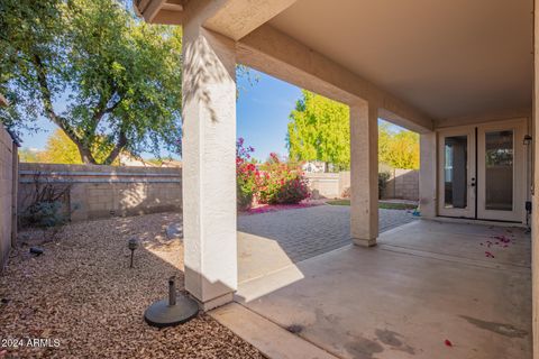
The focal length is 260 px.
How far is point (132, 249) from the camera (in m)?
3.313
